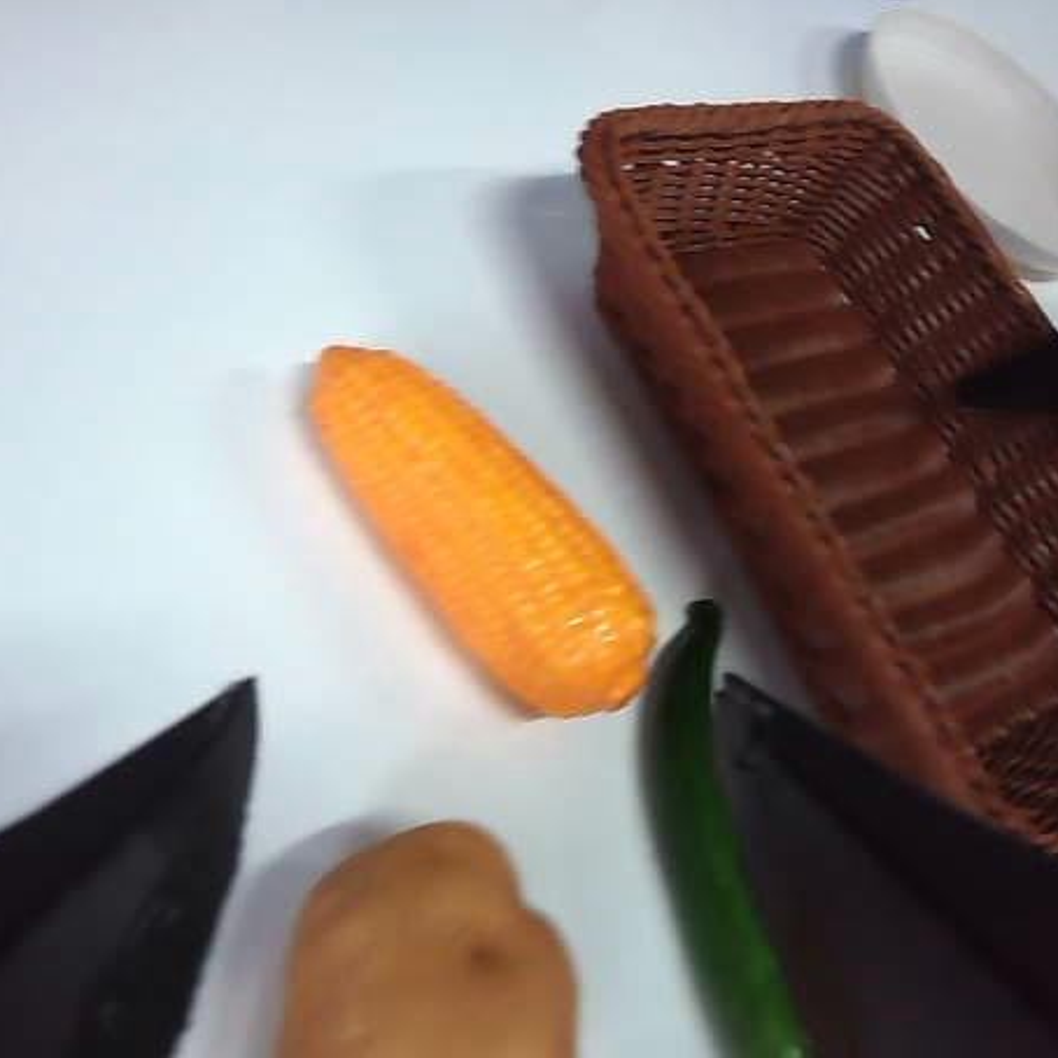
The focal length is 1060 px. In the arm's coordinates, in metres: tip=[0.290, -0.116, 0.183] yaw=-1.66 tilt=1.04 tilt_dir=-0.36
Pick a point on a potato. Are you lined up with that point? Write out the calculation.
Potato: at (420, 958)
Where the gripper would land if lowered vertically: (211, 976)
Gap right in the picture: about 0.030 m
Gap up in the picture: about -0.006 m
Picture right, in the arm's axes = (cos(yaw), sin(yaw)) = (cos(-1.66), sin(-1.66)) = (-0.089, -0.996)
Picture up, in the arm's axes = (-sin(yaw), cos(yaw)) = (0.996, -0.089)
Move = gap right * picture right + gap up * picture up = 0.030 * (-0.089, -0.996) + (-0.006) * (0.996, -0.089) = (-0.009, -0.029) m
Goal = tip + move = (0.290, -0.116) + (-0.009, -0.029) = (0.281, -0.145) m
Distance to move = sqrt((-0.009)^2 + (-0.029)^2) = 0.030 m
Lined up (within 0.02 m)? 0.030 >= 0.02, so no
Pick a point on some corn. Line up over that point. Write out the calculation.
Corn: at (525, 581)
Where the gripper would land if lowered vertically: (211, 976)
Gap right in the picture: about 0.062 m
Gap up in the picture: about 0.096 m
Picture right, in the arm's axes = (cos(yaw), sin(yaw)) = (cos(-1.66), sin(-1.66)) = (-0.089, -0.996)
Picture up, in the arm's axes = (-sin(yaw), cos(yaw)) = (0.996, -0.089)
Move = gap right * picture right + gap up * picture up = 0.062 * (-0.089, -0.996) + 0.096 * (0.996, -0.089) = (0.090, -0.070) m
Goal = tip + move = (0.290, -0.116) + (0.090, -0.070) = (0.380, -0.186) m
Distance to move = sqrt(0.090^2 + (-0.070)^2) = 0.114 m
Already lined up (within 0.02 m)? 0.114 >= 0.02, so no
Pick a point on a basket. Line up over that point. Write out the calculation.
Basket: at (986, 581)
Where the gripper would land if lowered vertically: (211, 976)
Gap right in the picture: about 0.269 m
Gap up in the picture: about 0.157 m
Picture right, in the arm's axes = (cos(yaw), sin(yaw)) = (cos(-1.66), sin(-1.66)) = (-0.089, -0.996)
Picture up, in the arm's axes = (-sin(yaw), cos(yaw)) = (0.996, -0.089)
Move = gap right * picture right + gap up * picture up = 0.269 * (-0.089, -0.996) + 0.157 * (0.996, -0.089) = (0.132, -0.282) m
Goal = tip + move = (0.290, -0.116) + (0.132, -0.282) = (0.422, -0.398) m
Distance to move = sqrt(0.132^2 + (-0.282)^2) = 0.311 m
Already lined up (within 0.02 m)? 0.311 >= 0.02, so no
